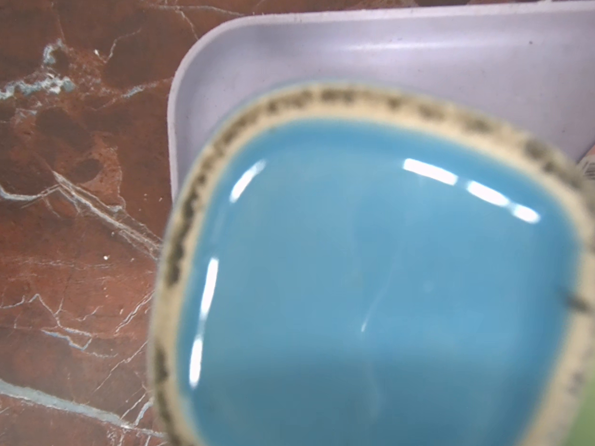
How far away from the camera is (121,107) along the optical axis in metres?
0.134

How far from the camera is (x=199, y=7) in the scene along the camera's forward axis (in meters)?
0.130

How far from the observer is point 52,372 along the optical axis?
0.149 m

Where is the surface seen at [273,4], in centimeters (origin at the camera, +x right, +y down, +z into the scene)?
(-1.0, -8.5, 13.2)

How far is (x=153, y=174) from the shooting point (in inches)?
5.45

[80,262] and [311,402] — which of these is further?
[80,262]

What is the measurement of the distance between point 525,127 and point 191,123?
5.39 inches

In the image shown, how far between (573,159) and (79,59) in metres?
0.212

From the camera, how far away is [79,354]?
14.8cm

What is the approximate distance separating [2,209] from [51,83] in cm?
6.0

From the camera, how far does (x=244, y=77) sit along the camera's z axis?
0.131m

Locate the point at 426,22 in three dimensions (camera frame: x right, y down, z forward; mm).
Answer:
(48, -71, 126)

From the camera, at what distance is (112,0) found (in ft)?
0.422

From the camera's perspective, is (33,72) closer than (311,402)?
No

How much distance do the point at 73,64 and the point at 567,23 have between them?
199 mm

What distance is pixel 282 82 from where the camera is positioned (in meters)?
0.132

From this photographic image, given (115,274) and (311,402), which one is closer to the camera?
(311,402)

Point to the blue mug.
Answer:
[383,307]
